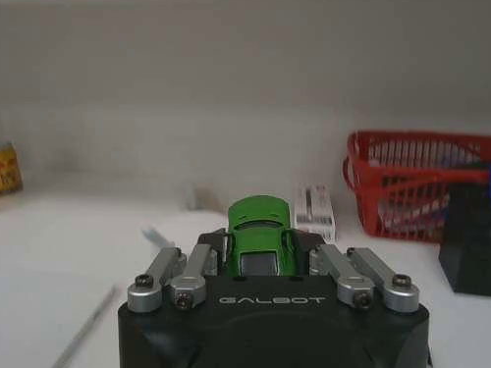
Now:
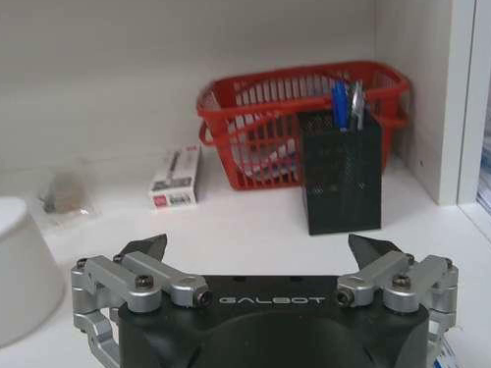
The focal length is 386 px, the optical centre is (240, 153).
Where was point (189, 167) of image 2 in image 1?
[324, 206]
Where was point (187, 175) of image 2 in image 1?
[326, 213]
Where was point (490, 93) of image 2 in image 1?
out of view
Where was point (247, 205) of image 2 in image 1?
[385, 252]
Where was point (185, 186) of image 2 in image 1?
[327, 224]
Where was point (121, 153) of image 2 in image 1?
[249, 179]
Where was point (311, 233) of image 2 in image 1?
[455, 290]
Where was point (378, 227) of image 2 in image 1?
out of view
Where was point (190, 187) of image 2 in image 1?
[331, 226]
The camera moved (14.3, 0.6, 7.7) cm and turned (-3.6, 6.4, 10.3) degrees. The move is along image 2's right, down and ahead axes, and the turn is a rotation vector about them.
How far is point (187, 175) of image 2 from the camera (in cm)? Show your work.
In image 1: (326, 213)
Lens distortion: small
Corrected for the turn = (326, 213) rotated by (3.6, -6.4, -10.3) degrees = (288, 175)
Parallax in x = 288 - 187 = 101 px
Pixels from centre = 288 - 240 = 48 px
Depth = (focal length * move right - pixels from centre * move ahead) / parallax = (386 * 14.3 - 48 * 7.7) / 101 = (5519.8 - 369.6) / 101 = 5150.2 / 101 = 51.0 cm
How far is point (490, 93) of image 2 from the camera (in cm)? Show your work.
In image 1: out of view, so can't triangulate
Depth by eye ≈ 58.6 cm
